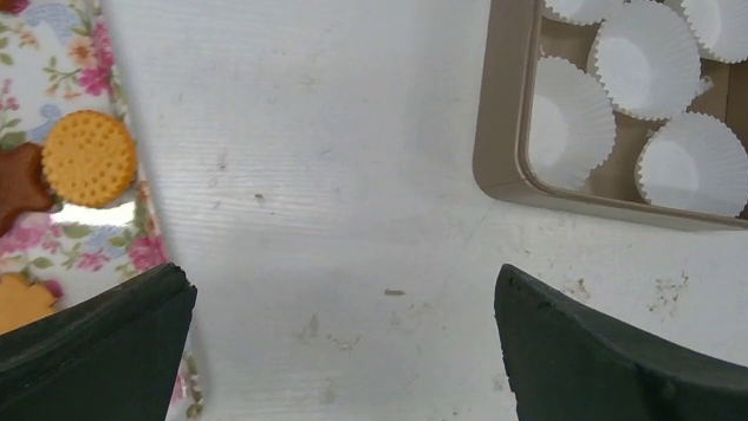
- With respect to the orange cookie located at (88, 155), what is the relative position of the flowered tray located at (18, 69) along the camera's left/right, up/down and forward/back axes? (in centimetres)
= left 4.3 / up 4.7 / forward 1.1
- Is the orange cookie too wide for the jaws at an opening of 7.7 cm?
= No
